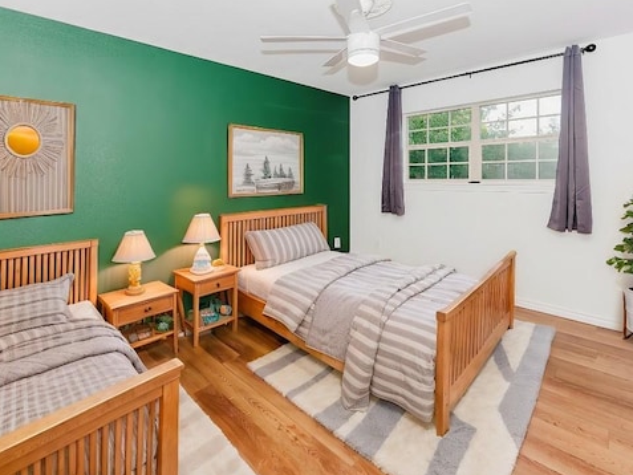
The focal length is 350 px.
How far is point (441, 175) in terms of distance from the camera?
14.4 feet

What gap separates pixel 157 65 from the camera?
3284mm

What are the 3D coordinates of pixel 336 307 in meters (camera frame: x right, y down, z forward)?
(0.16, 0.52, 2.65)

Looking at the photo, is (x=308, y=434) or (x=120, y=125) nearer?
(x=308, y=434)

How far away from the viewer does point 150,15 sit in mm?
2682

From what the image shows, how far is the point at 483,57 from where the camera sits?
3490mm

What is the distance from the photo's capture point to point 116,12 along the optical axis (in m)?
2.64

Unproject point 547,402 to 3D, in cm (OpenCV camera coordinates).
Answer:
(153, 109, 225)

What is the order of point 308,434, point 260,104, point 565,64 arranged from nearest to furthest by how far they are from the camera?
1. point 308,434
2. point 565,64
3. point 260,104

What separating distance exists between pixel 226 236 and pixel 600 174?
147 inches

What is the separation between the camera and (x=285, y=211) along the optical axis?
4366mm

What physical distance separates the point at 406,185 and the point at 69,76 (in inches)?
144

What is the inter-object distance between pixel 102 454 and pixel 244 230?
9.43ft

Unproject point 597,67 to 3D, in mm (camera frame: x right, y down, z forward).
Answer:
(2598, -1572, 3090)

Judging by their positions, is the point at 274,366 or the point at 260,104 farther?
the point at 260,104

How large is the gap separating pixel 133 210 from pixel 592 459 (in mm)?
3664

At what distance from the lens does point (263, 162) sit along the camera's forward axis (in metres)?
4.14

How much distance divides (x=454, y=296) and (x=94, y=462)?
223 cm

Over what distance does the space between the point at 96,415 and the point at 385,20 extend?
2.95 metres

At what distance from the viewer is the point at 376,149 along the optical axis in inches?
196

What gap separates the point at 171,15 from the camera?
2682 millimetres

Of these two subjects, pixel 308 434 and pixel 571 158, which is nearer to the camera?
pixel 308 434

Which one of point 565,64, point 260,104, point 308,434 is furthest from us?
point 260,104
